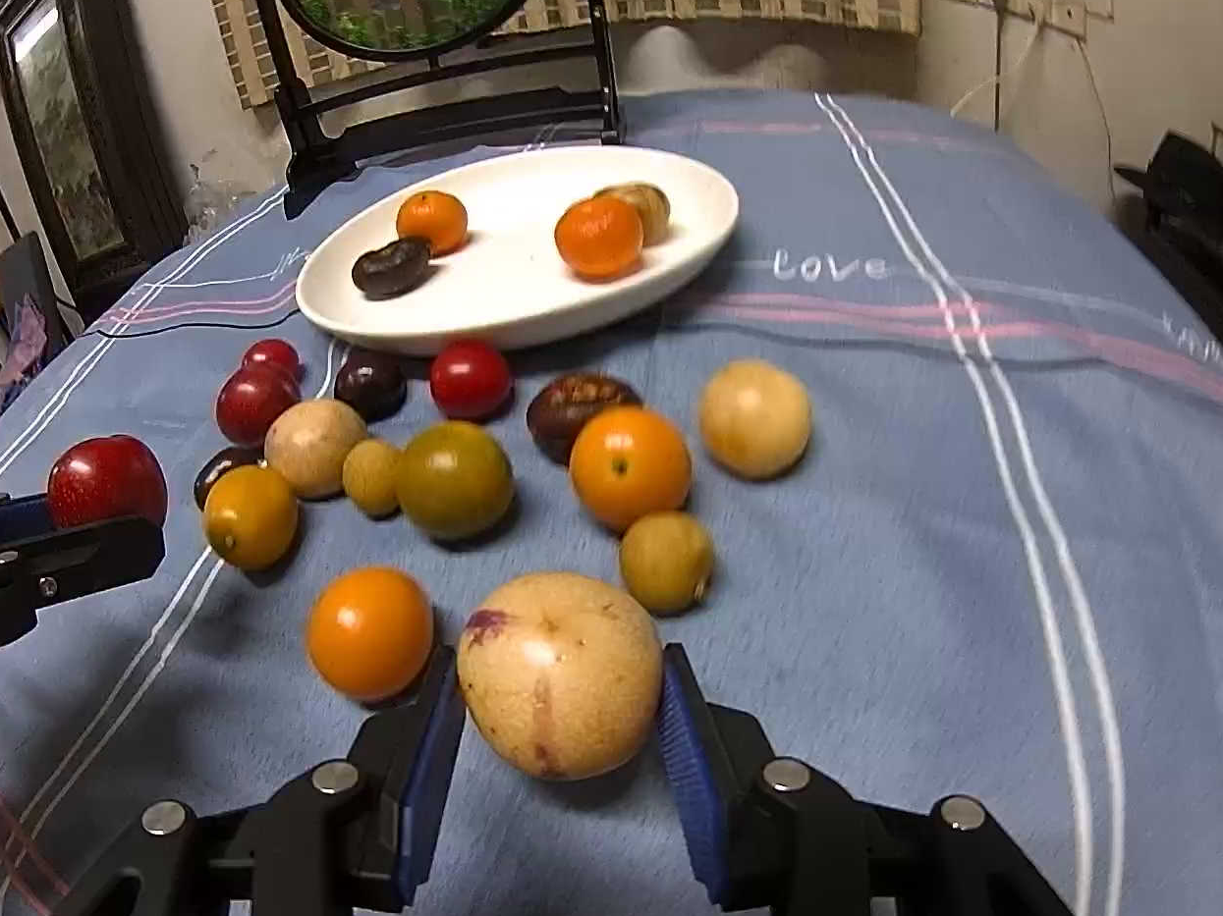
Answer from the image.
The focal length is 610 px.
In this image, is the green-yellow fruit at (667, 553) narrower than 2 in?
Yes.
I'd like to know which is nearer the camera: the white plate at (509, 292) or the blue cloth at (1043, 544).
blue cloth
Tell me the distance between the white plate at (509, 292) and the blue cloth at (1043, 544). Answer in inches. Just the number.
10.8
